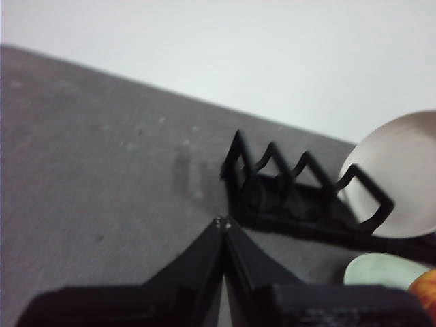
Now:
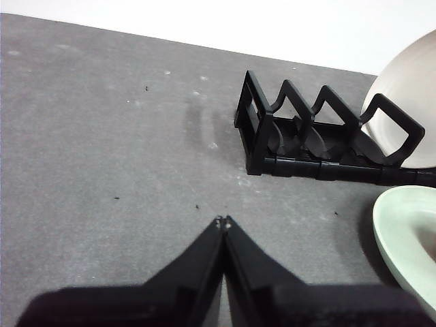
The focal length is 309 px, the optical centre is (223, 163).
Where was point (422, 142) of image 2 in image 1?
[393, 213]
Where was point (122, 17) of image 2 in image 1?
[124, 64]
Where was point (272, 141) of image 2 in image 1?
[255, 197]
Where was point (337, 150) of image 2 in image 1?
[314, 212]
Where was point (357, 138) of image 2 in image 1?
[333, 203]
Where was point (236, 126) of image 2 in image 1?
[222, 178]
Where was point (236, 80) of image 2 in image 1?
[226, 134]
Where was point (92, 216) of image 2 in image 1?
[74, 256]
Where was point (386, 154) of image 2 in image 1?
[359, 221]
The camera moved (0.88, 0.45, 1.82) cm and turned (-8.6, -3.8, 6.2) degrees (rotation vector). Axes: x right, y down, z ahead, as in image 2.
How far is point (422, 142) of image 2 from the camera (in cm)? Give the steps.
Same point in image 1: (393, 213)
Lens distortion: small
Corrected for the turn = (393, 213) rotated by (8.6, 3.8, -6.2) degrees = (421, 147)
Shift in y = 147 − 142 = 5 px, too small to triangulate
Depth ≈ 38.8 cm
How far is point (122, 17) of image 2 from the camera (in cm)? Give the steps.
Same point in image 1: (124, 64)
Lens distortion: small
Corrected for the turn = (124, 64) rotated by (8.6, 3.8, -6.2) degrees = (128, 24)
Shift in y = 24 − 17 = 7 px, too small to triangulate
Depth ≈ 67.9 cm
